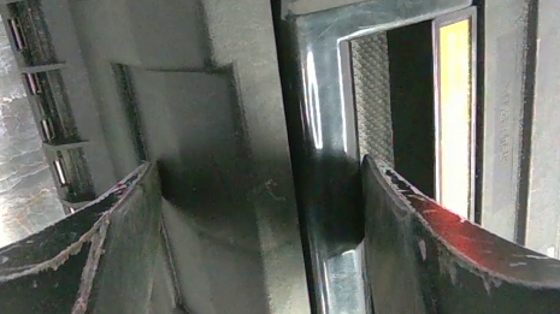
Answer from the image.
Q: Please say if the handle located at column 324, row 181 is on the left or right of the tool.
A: right
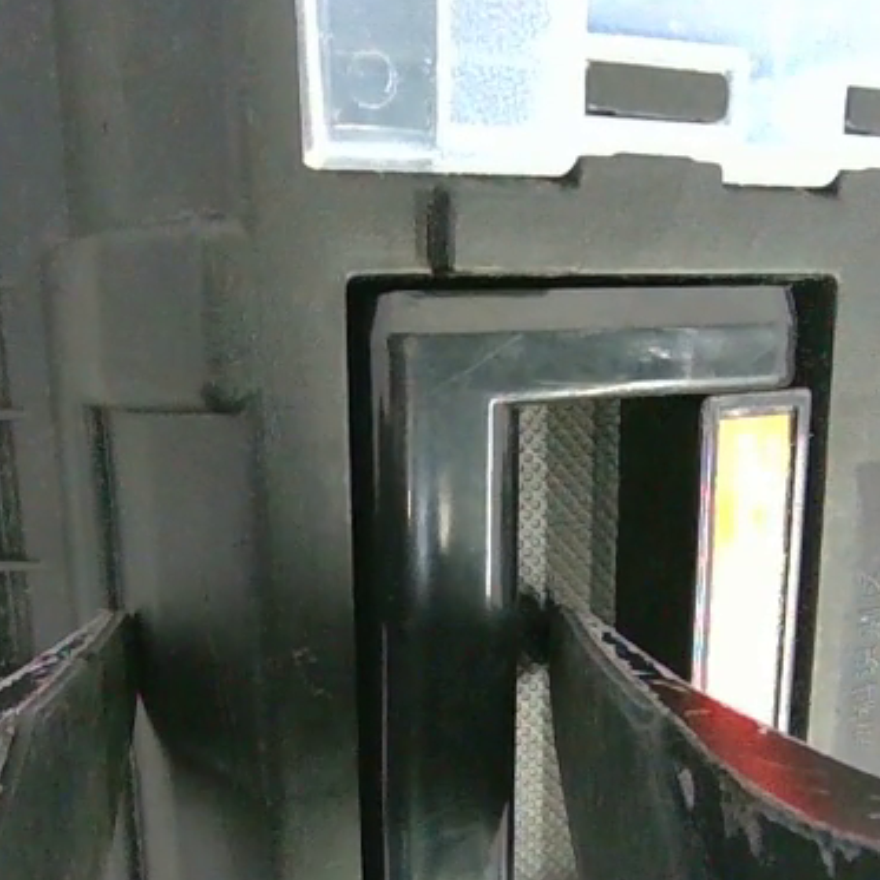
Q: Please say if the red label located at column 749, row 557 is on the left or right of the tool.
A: right
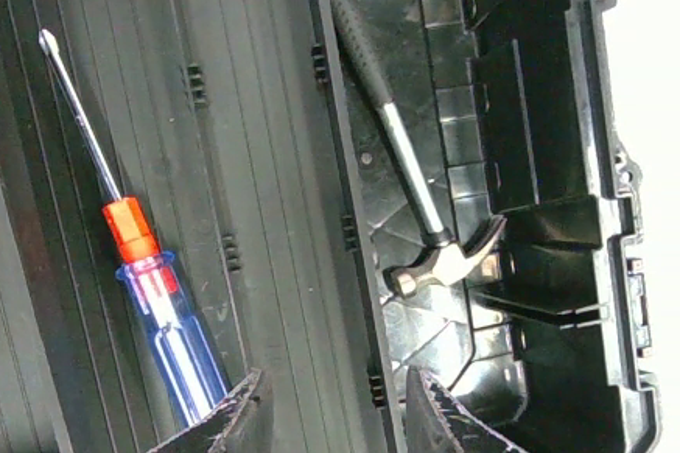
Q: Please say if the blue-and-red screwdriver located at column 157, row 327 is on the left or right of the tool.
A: left
